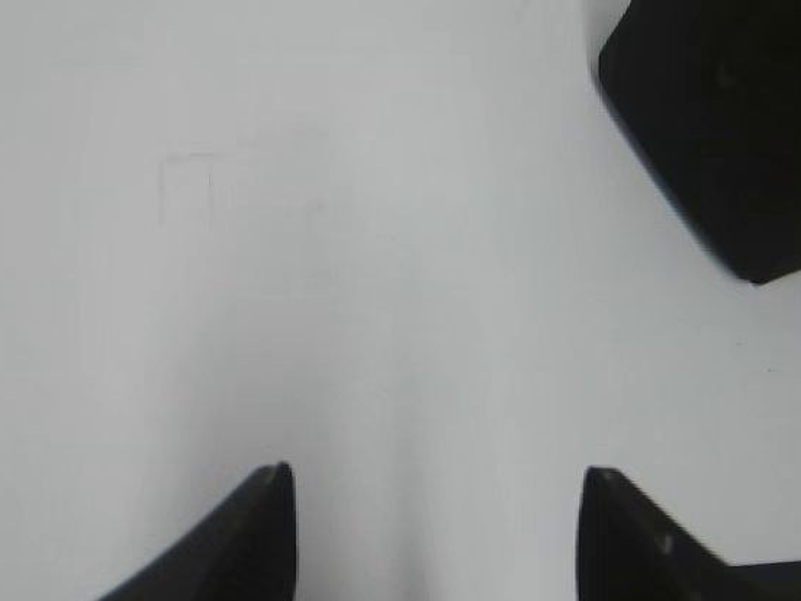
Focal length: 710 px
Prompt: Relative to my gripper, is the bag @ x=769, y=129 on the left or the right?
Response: Right

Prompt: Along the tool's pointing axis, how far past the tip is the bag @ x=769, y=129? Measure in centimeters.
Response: 19.0 centimeters

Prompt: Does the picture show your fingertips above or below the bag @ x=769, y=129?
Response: Below

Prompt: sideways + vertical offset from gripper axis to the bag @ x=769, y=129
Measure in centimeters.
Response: Right: 13.1 centimeters; up: 4.7 centimeters

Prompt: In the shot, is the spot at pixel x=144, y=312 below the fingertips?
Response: No

